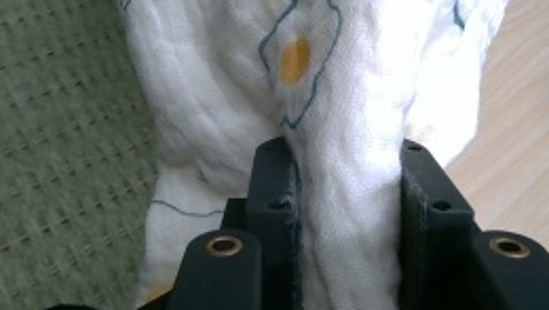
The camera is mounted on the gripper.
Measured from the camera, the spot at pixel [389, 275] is 8.7 centimeters away.
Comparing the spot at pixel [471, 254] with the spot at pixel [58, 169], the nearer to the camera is the spot at pixel [471, 254].
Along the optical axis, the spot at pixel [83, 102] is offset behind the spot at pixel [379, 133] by 20.7 centimeters.
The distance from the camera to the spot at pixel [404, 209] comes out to 8.5 centimeters.
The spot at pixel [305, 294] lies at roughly 9.0 centimeters from the camera.
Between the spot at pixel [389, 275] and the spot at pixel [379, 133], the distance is 2.7 centimeters.
